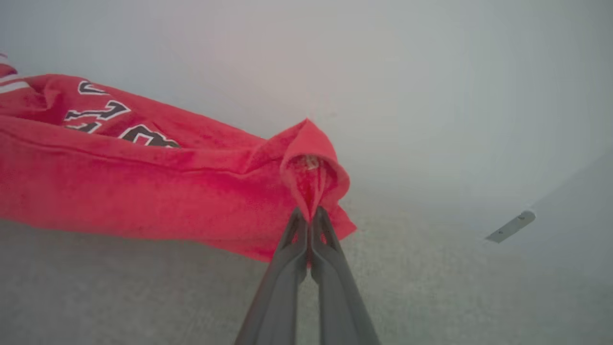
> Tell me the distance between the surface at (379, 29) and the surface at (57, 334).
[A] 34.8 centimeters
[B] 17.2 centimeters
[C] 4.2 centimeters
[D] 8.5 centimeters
A
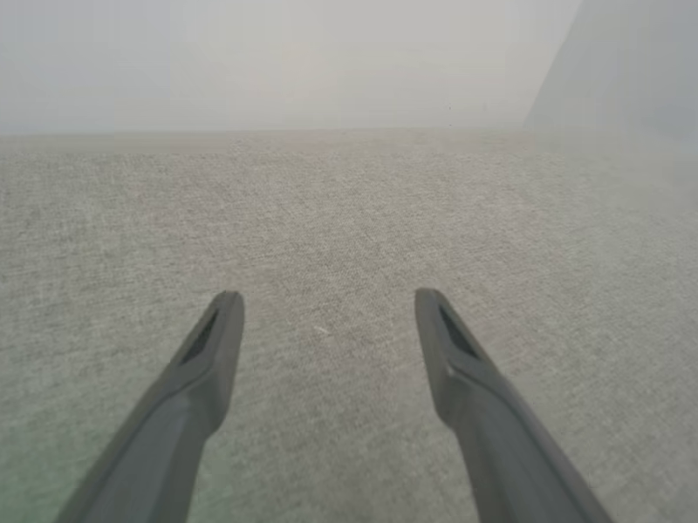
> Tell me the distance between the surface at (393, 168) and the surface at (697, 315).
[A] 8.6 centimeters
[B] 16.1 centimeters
B
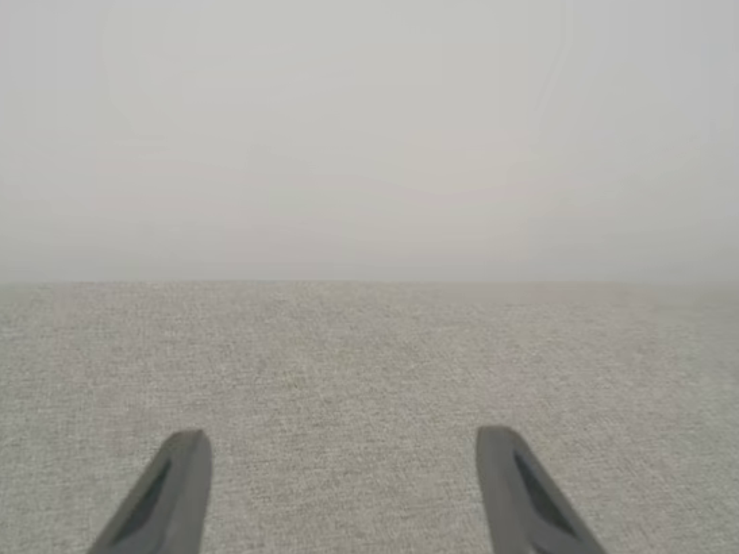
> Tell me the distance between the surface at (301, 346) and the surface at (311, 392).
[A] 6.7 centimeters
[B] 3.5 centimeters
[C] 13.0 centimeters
B
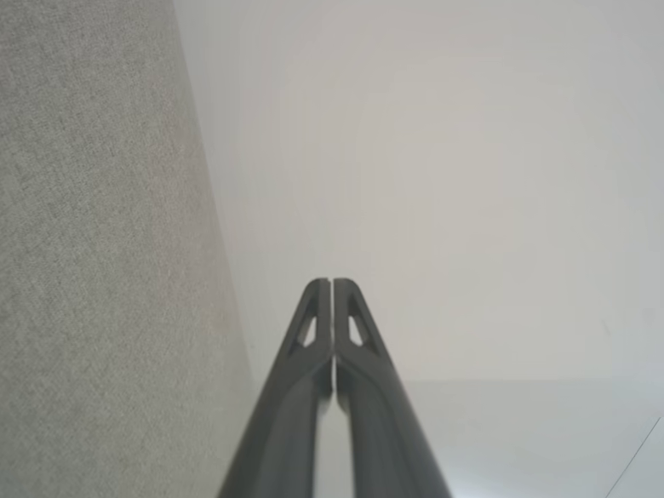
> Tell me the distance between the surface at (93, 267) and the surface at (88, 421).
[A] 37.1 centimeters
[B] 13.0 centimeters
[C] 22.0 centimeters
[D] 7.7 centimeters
D
